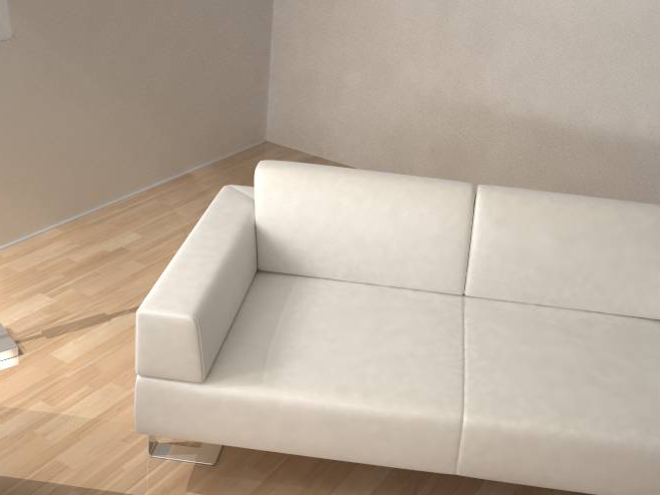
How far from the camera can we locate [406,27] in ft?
14.6

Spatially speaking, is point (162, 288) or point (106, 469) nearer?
point (162, 288)

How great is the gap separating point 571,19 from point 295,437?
247 cm

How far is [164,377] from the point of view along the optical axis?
2.46 metres

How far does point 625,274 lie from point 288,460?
3.93 ft

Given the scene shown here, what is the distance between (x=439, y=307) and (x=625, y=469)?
0.74 meters

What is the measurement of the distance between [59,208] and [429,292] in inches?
75.6

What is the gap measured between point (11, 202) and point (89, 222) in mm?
405

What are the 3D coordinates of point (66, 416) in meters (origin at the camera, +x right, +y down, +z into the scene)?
(-0.81, 0.51, 2.90)

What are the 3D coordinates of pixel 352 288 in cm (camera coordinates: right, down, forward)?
(8, 13, 291)

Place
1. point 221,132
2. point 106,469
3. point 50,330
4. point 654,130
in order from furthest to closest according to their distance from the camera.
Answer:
1. point 221,132
2. point 654,130
3. point 50,330
4. point 106,469

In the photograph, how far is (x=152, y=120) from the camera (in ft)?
14.2

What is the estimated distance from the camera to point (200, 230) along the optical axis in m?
2.81

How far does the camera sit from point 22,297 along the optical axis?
3502mm

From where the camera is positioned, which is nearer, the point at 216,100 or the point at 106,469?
the point at 106,469

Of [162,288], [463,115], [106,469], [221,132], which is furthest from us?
[221,132]

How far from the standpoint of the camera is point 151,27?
4.11m

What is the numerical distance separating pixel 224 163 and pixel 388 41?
3.72ft

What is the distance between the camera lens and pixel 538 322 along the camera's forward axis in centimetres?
279

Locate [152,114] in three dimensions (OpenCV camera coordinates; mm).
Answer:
(-873, -654, 4321)

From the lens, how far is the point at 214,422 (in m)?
2.49

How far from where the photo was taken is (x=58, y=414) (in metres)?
2.91

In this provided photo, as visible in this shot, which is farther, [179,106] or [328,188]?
[179,106]
